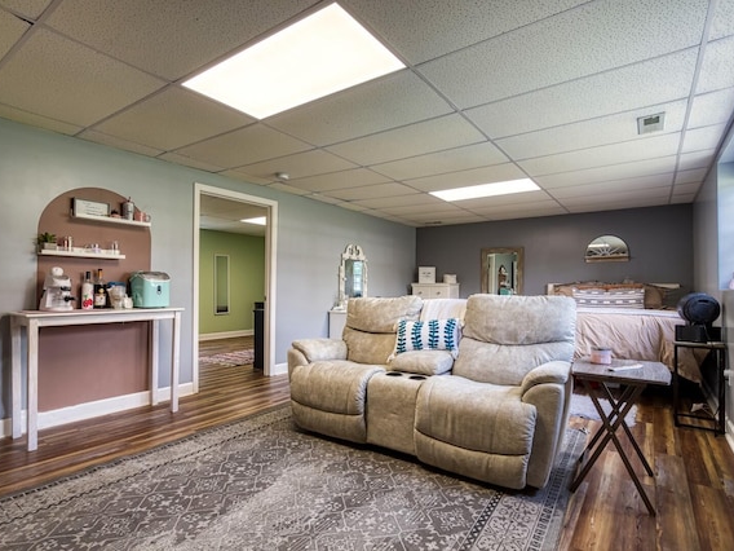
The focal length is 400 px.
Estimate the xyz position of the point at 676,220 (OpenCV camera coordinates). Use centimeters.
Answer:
(437, -78, 561)

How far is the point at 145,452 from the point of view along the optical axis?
2.65 meters

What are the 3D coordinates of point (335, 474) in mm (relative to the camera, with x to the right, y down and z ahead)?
(-182, 1153, 2346)

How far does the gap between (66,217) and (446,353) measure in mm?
3176

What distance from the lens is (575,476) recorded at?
2297 mm

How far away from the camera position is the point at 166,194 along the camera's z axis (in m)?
3.90

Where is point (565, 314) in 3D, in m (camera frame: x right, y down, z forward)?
(1.37, 0.27, 2.76)

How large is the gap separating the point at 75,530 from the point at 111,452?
92 cm

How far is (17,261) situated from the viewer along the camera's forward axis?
3023mm

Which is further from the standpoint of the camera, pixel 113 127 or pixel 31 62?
pixel 113 127

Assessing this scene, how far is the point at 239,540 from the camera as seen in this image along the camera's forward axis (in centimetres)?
175

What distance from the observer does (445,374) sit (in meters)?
2.80

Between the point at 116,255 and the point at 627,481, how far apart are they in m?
4.02

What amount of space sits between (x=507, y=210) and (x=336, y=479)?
4.91 m

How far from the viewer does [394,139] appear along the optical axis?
10.5 ft

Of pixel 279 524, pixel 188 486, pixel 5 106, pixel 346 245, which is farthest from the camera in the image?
pixel 346 245

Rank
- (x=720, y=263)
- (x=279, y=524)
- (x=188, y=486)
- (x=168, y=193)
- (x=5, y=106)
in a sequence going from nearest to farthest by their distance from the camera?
(x=279, y=524)
(x=188, y=486)
(x=5, y=106)
(x=720, y=263)
(x=168, y=193)

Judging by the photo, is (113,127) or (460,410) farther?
(113,127)

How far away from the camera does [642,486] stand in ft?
6.91

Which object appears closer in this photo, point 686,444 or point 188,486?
point 188,486

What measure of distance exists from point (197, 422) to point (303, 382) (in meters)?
1.02

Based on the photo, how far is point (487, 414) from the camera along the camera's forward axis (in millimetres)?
2146

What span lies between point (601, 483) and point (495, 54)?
2376mm
